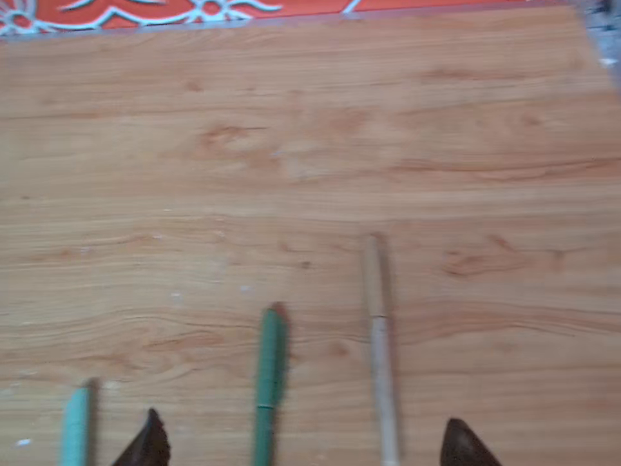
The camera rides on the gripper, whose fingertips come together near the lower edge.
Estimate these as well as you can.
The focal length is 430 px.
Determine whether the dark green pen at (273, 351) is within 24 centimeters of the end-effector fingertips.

Yep

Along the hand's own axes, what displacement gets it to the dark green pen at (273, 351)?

1.7 centimeters to the left / 12.1 centimeters down / 14.5 centimeters forward

